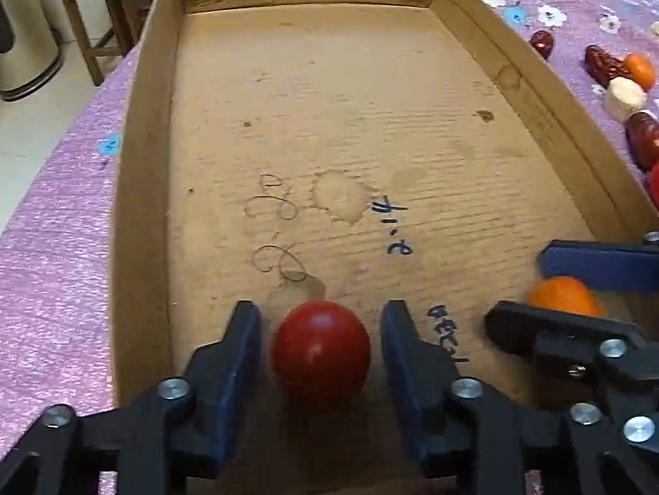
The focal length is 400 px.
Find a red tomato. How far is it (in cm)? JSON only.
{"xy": [321, 350], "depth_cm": 10.1}
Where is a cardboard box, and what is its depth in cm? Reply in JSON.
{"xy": [144, 146], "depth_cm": 15.1}
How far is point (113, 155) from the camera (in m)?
0.180
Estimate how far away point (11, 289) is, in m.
0.137
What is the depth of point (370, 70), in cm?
22.0
